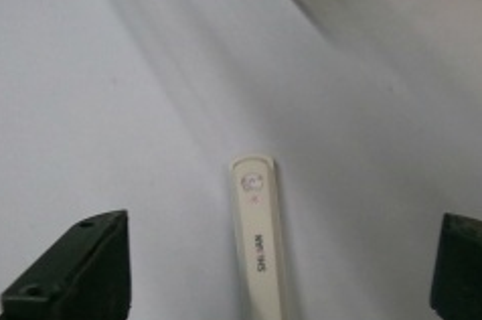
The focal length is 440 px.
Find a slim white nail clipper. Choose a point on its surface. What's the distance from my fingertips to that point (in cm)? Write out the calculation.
Where the fingertips would meet: pixel (273, 230), depth ≈ 11.2 cm
Slim white nail clipper: pixel (256, 213), depth ≈ 14.1 cm
Ahead = object depth - fingertip depth = 14.1 - 11.2 = 2.9 cm
Right of the fingertips ≈ -0.3 cm
Down from the fingertips ≈ -0.4 cm
Distance = √(ahead² + right² + down²) = √(2.9² + (-0.3)² + (-0.4)²) = 2.9 cm
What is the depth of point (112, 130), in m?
0.162
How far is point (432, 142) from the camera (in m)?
0.152
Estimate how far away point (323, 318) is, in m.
0.134
